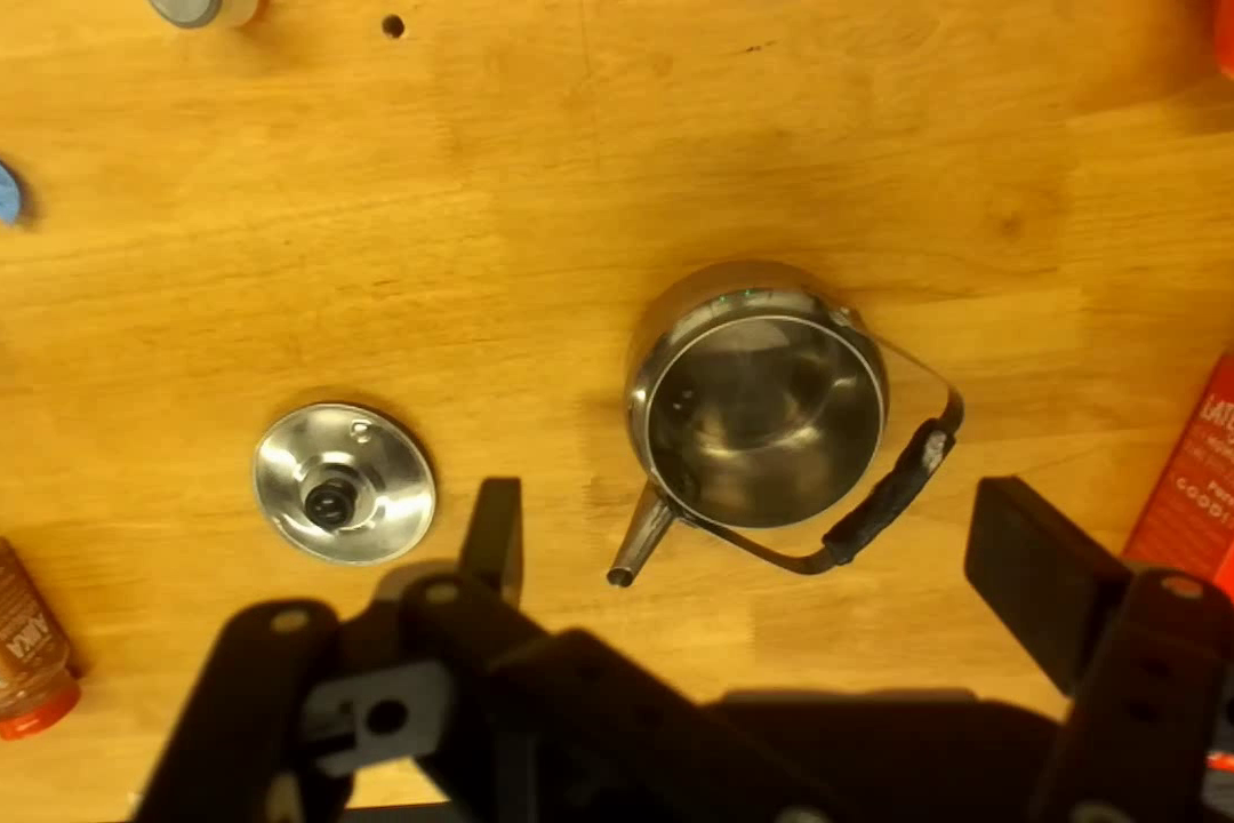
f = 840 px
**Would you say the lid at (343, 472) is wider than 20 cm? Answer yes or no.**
no

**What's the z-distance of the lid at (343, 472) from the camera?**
The lid at (343, 472) sits about 42 cm away.

